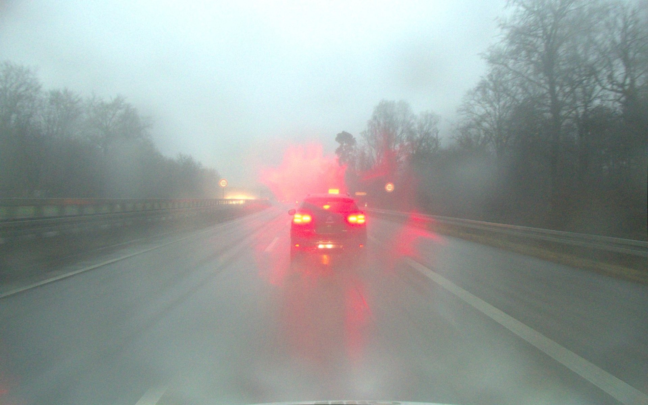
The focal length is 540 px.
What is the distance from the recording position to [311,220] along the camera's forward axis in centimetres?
1149

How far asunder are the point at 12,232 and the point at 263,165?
1429 inches

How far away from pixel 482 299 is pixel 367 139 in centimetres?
3989

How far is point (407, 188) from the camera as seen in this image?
47847mm

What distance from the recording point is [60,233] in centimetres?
1571

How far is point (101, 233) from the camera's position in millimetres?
18545

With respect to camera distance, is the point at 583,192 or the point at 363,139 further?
the point at 363,139

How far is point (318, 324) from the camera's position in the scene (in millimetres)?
6835

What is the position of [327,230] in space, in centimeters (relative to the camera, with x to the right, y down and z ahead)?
(-4, 63, 1147)

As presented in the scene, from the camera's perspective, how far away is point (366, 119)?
47843 millimetres

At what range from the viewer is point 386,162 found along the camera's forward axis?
4805 cm

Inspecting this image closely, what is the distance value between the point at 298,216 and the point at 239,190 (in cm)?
3666

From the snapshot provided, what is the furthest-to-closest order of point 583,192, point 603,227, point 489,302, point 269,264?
point 583,192
point 603,227
point 269,264
point 489,302

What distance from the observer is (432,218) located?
4755 centimetres

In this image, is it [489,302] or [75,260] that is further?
[75,260]

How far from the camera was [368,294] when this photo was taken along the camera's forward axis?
11412 millimetres

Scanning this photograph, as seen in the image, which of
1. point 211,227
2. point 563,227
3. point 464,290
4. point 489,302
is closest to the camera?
point 489,302

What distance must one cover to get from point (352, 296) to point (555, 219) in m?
15.0

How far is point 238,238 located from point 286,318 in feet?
135

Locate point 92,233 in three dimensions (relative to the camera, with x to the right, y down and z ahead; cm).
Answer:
(-810, 112, 1866)

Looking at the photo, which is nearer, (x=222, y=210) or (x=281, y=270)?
(x=281, y=270)

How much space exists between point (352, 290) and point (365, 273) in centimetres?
42

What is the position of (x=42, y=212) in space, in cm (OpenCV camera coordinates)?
(-750, 34, 1426)
